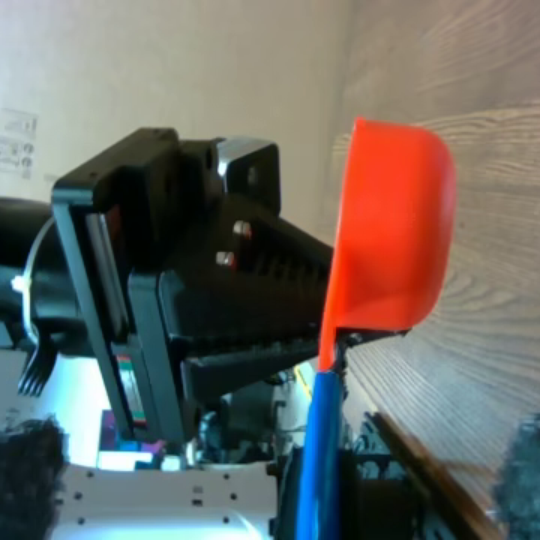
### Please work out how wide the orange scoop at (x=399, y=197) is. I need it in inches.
1.2

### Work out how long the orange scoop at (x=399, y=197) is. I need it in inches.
2.2

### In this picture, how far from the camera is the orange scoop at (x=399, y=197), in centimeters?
12.4

